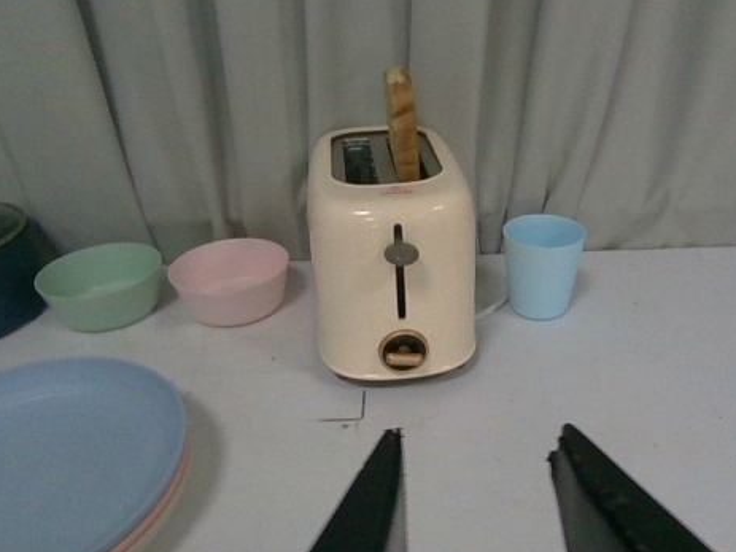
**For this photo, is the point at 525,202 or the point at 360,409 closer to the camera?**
point at 360,409

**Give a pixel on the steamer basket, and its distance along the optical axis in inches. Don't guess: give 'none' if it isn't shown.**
none

